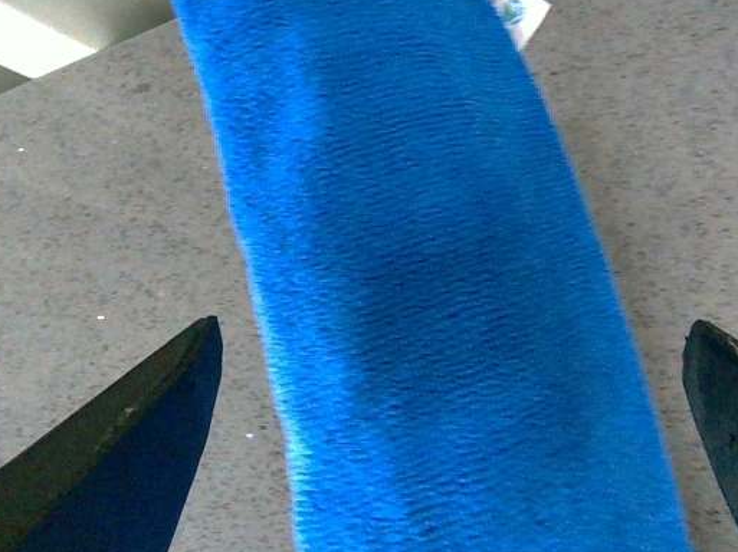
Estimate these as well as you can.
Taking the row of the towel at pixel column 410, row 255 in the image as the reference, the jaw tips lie below it.
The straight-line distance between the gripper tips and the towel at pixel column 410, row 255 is 4 cm.
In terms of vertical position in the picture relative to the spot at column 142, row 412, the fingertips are further up.
